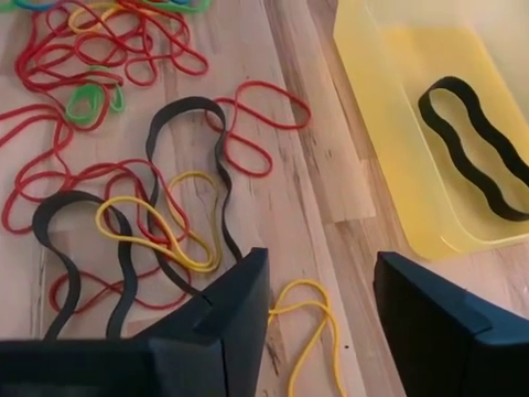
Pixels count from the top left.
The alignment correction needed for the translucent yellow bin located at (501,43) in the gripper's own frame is 0.202 meters right and 0.077 meters up.
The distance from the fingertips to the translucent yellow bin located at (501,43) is 0.369 meters.
